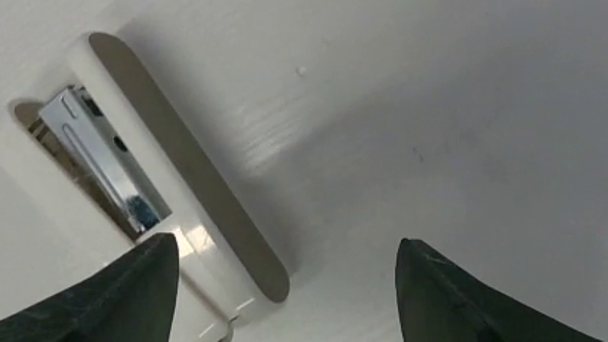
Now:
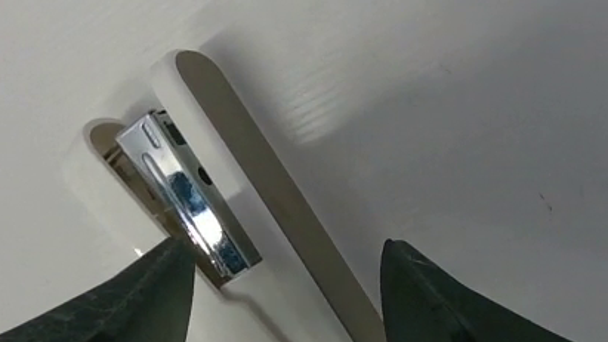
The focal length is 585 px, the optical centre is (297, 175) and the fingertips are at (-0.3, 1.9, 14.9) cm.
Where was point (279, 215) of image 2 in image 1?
[187, 175]
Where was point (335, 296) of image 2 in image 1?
[237, 243]
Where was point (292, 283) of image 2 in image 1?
[198, 233]
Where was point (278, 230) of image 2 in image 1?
[187, 188]
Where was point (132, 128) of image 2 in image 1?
[52, 102]
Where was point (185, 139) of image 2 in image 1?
[102, 112]
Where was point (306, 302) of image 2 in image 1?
[212, 250]
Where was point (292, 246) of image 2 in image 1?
[198, 201]
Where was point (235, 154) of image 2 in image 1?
[147, 123]
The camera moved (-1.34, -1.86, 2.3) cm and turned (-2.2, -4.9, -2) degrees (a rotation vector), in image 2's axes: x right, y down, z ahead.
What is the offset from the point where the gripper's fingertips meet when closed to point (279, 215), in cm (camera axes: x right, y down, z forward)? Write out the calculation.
Same point in image 1: (187, 175)
Lens distortion: small
Corrected for the turn = (187, 175) rotated by (2.2, 4.9, 2) degrees = (238, 150)
Shift in y = 150 − 215 = -65 px
Pixels from centre = 150 − 175 = -25 px
Depth = (focal length × move down − pixels from centre × move ahead) / shift = (585 × (-1.86) − (-25) × 2.3) / (-65) = (-1088.1 − (-57.5)) / (-65) = -1030.6 / (-65) = 15.9 cm
Right of the camera = (x − centre x) × depth / focal length = (279 − 297) × 15.9 / 585 = -0.5 cm
Down from the camera = (y − centre y) × depth / focal length = (215 − 175) × 15.9 / 585 = 1.1 cm
Offset = (right, down, depth) − fingertips = (-0.5, 1.1, 15.9) − (-0.3, 1.9, 14.9) = (-0.2, -0.8, 1.0) cm
Would the fingertips close on that exact spot? maybe
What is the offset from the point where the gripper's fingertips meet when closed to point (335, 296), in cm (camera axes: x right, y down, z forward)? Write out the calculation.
Same point in image 1: (237, 243)
Lens distortion: small
Corrected for the turn = (237, 243) rotated by (2.2, 4.9, 2) degrees = (285, 219)
Shift in y = 219 − 296 = -77 px
Pixels from centre = 219 − 175 = 44 px
Depth = (focal length × move down − pixels from centre × move ahead) / shift = (585 × (-1.86) − 44 × 2.3) / (-77) = (-1088.1 − 101.2) / (-77) = -1189.3 / (-77) = 15.4 cm
Right of the camera = (x − centre x) × depth / focal length = (335 − 297) × 15.4 / 585 = 1.0 cm
Down from the camera = (y − centre y) × depth / focal length = (296 − 175) × 15.4 / 585 = 3.2 cm
Offset = (right, down, depth) − fingertips = (1.0, 3.2, 15.4) − (-0.3, 1.9, 14.9) = (1.3, 1.3, 0.5) cm
Would the fingertips close on that exact spot? maybe
